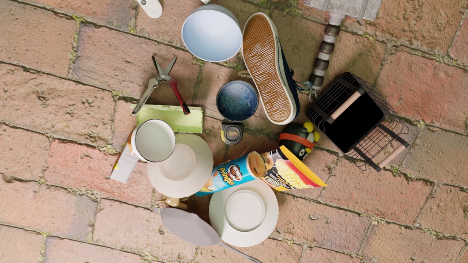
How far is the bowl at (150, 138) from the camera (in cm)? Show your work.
Opposite edges: (130, 140), (175, 140)
Physical span ≈ 11.9 cm
Span in pixels = 175 − 130 = 45 px
Focal length ≈ 340 px
Distance = focal length × physical span ÷ span in pixels = 340 × 11.9 ÷ 45 = 89.9 cm
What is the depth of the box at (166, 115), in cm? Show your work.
Opposite edges: (136, 116), (202, 120)
Physical span ≈ 18.3 cm
Span in pixels = √((202 − 136)² + (120 − 116)²) = 66 px
Distance = focal length × physical span ÷ span in pixels = 340 × 18.3 ÷ 66 = 94.3 cm
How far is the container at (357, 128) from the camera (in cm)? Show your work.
Opposite edges: (326, 87), (395, 157)
Physical span ≈ 25.8 cm
Span in pixels = √((395 − 326)² + (157 − 87)²) = 98 px
Distance = focal length × physical span ÷ span in pixels = 340 × 25.8 ÷ 98 = 89.5 cm
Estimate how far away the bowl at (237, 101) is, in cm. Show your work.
Opposite edges: (215, 101), (258, 101)
Physical span ≈ 11.7 cm
Span in pixels = 258 − 215 = 43 px
Distance = focal length × physical span ÷ span in pixels = 340 × 11.7 ÷ 43 = 92.5 cm
